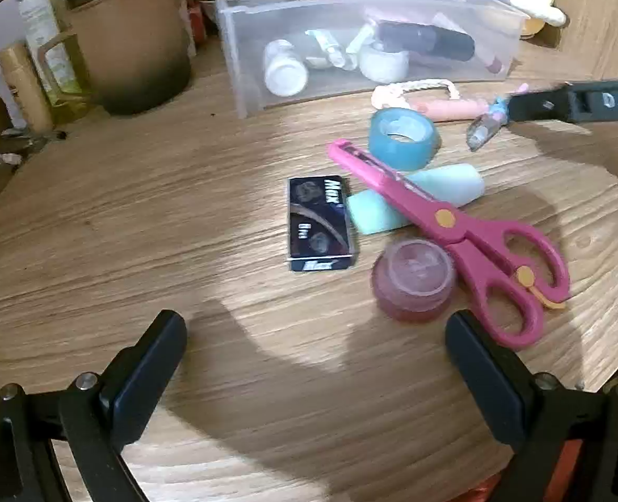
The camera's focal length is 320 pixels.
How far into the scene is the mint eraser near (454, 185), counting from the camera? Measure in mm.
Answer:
approx. 143 millimetres
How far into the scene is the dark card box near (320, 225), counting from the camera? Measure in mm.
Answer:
approx. 140 millimetres
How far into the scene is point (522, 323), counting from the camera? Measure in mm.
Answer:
approx. 116 millimetres
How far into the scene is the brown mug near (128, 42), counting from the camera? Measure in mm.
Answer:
approx. 166 millimetres
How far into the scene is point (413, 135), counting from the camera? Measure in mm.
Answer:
approx. 175 millimetres
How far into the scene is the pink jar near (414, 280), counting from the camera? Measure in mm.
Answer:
approx. 115 millimetres
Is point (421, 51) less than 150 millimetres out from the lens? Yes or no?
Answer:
no
